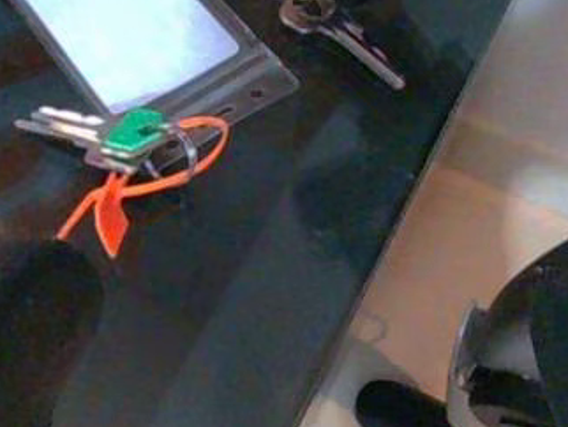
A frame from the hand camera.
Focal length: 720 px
The actual distance between pixel (201, 306) and the green tag seen at (134, 127) is close to 2.4 inches.
From the lens, the green tag seen at (134, 127) is about 8.8 inches away.
Relative to pixel (171, 283), pixel (530, 147) is further back by 25.4 inches.
